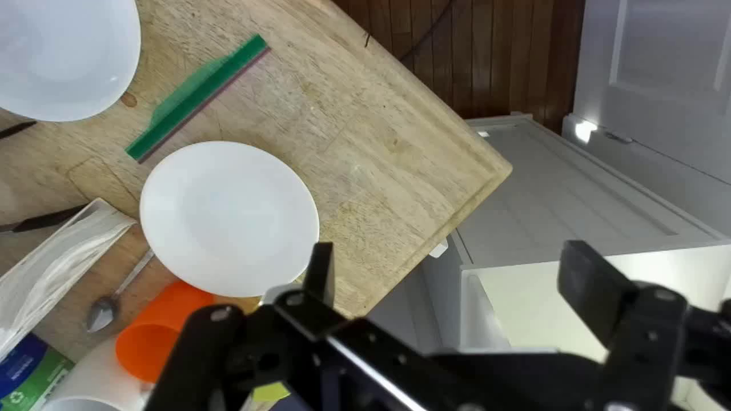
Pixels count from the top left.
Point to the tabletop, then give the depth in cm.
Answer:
(388, 171), 41.0 cm
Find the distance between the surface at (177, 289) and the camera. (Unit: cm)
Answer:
43.7
